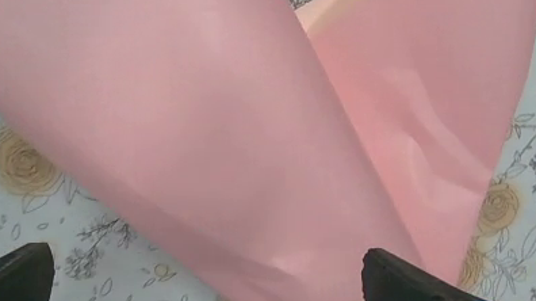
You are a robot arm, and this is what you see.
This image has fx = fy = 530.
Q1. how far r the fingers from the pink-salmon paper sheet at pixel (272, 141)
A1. approximately 72 mm

